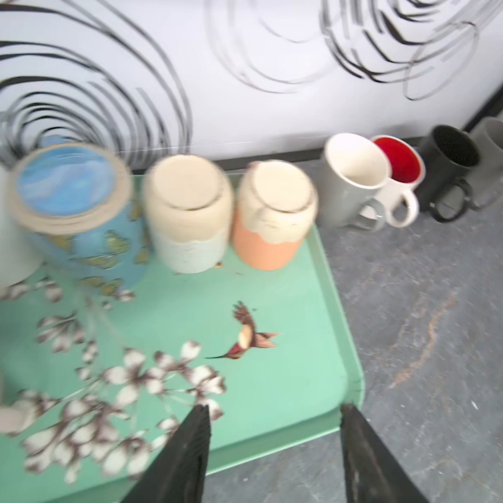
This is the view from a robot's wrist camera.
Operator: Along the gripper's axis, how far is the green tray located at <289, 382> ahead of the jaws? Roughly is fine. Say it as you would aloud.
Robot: one hundred forty-six millimetres
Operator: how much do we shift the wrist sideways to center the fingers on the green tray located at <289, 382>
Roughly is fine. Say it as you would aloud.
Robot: right: fifteen millimetres
